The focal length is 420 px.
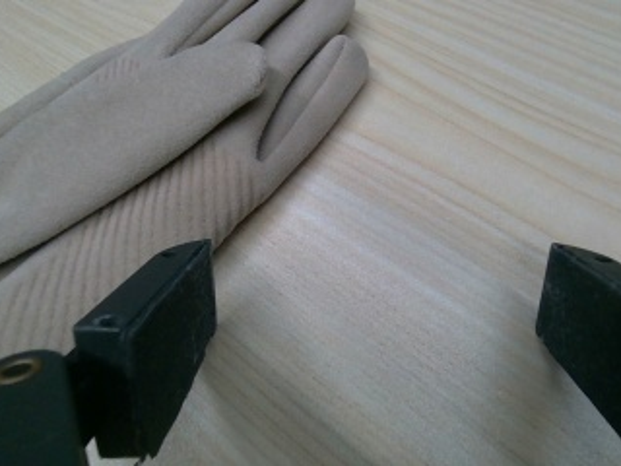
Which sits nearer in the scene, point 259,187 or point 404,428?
point 404,428

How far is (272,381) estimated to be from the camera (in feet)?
0.327

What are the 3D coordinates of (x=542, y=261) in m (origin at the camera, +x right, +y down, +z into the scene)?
(0.063, 0.008, 0.110)

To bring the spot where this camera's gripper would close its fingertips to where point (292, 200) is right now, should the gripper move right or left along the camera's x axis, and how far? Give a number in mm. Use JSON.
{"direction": "left", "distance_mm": 21}

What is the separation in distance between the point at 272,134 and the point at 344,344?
64 mm

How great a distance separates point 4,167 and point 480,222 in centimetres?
12.9

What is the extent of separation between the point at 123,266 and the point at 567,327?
0.298ft

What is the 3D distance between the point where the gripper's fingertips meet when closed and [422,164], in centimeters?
3.7

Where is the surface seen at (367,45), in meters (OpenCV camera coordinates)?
(0.021, -0.069, 0.154)

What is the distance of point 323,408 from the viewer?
0.316 feet

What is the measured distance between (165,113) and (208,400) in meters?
0.076

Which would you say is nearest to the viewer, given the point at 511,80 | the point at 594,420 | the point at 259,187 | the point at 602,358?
the point at 602,358

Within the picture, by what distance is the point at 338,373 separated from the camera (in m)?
0.100

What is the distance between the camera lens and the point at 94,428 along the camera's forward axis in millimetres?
60

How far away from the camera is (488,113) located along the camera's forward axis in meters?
0.135

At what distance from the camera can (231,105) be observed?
0.116 m

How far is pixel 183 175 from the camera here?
11.6 centimetres

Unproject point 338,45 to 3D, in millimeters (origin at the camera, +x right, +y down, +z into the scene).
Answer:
(9, -62, 139)

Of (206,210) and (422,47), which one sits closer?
(206,210)

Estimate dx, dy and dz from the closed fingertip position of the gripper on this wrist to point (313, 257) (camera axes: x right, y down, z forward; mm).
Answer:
(-15, 0, 3)

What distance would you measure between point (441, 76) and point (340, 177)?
0.056 meters

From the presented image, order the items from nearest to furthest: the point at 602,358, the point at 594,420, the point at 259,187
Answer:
the point at 602,358, the point at 594,420, the point at 259,187

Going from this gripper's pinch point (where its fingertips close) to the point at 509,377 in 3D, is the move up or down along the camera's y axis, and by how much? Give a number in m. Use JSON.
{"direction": "down", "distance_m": 0.028}

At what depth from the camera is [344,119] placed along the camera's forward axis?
0.137m

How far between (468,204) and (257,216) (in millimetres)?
61

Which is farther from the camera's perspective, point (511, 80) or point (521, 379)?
point (511, 80)

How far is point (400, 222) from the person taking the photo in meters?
0.118
